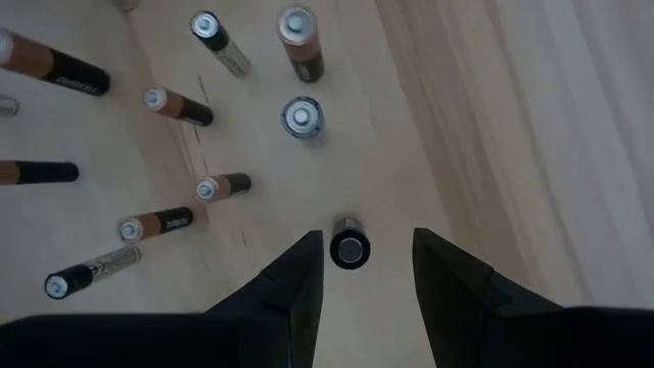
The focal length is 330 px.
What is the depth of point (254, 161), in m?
0.16
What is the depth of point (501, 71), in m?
0.15
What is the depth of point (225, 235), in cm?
16.2
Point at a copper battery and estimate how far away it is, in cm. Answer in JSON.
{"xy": [296, 21], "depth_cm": 10.8}
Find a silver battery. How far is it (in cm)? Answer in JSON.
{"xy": [302, 118], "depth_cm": 11.0}
